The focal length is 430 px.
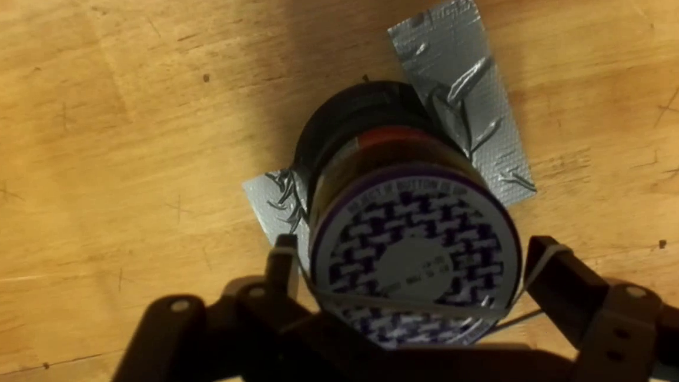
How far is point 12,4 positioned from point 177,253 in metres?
0.173

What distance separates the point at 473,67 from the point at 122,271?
26.1 cm

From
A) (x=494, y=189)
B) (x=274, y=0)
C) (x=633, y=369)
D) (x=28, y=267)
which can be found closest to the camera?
(x=633, y=369)

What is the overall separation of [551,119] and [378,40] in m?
0.111

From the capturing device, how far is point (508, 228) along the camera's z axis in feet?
0.420

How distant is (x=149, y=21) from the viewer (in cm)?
24.4

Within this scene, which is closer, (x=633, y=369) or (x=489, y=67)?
(x=633, y=369)

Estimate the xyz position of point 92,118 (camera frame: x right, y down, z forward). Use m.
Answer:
(-0.152, -0.045, 0.261)

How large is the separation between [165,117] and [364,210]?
18.2cm

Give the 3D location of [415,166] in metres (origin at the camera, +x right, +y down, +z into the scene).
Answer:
(0.022, -0.007, 0.127)

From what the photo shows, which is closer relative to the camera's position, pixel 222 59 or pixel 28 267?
pixel 222 59

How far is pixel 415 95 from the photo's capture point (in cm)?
25.0

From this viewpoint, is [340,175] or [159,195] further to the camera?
[159,195]

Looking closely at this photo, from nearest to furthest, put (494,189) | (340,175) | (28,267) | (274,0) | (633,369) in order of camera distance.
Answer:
(633,369) → (340,175) → (274,0) → (494,189) → (28,267)

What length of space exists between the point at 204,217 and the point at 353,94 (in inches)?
4.91

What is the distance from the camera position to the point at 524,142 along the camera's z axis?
0.260 m

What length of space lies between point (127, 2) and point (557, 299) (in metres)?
0.258

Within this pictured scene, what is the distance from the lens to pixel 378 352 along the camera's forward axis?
3.37 inches

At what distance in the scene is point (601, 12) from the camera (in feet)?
0.779

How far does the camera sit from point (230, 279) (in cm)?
29.2

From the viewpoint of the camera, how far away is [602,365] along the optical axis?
82 mm

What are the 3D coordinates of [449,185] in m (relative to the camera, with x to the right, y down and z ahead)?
(0.032, -0.002, 0.124)

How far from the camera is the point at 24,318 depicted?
305mm
